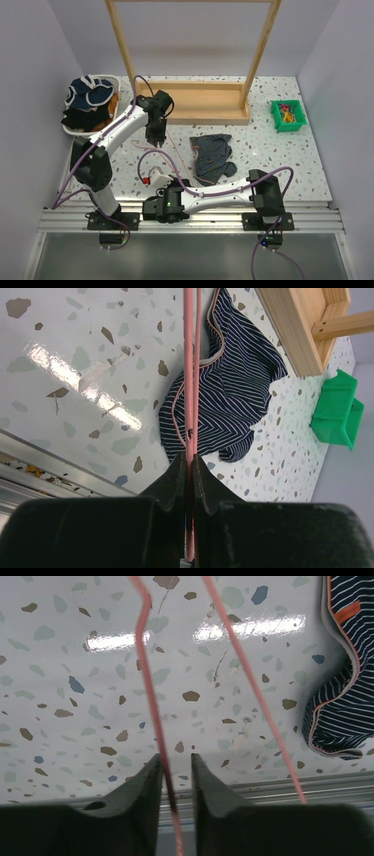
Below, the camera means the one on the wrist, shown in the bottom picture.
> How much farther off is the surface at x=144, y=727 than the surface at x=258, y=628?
about 2.6 inches
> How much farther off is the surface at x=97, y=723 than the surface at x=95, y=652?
about 2.0 inches
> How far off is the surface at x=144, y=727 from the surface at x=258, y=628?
about 6.6 inches
